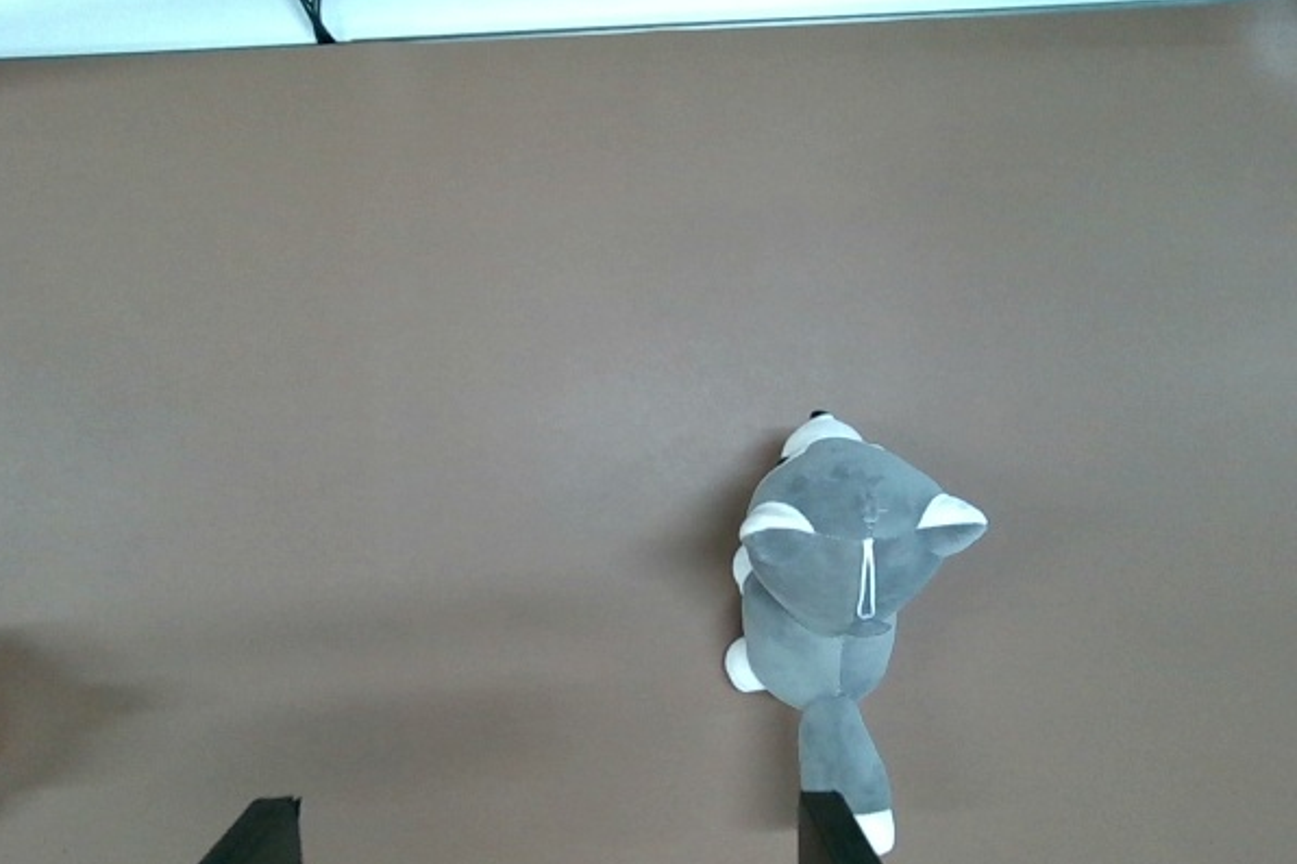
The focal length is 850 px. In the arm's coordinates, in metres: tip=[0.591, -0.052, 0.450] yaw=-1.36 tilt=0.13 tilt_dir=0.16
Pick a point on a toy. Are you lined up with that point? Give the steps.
Toy: pixel (849, 529)
Where the gripper would land: (582, 586)
Gap right in the picture ≈ 0.153 m
Gap up in the picture ≈ 0.044 m
Picture right, in the arm's axes = (cos(yaw), sin(yaw)) = (cos(-1.36), sin(-1.36)) = (0.209, -0.978)
Picture up, in the arm's axes = (-sin(yaw), cos(yaw)) = (0.978, 0.209)
Move = gap right × picture right + gap up × picture up = 0.153 × (0.209, -0.978) + 0.044 × (0.978, 0.209) = (0.075, -0.140) m
Target = tip + move = (0.591, -0.052) + (0.075, -0.140) = (0.666, -0.192) m
Length of the move = √(0.075² + (-0.140)²) = 0.159 m
Lined up (within 0.02 m)? 0.159 ≥ 0.02, so no
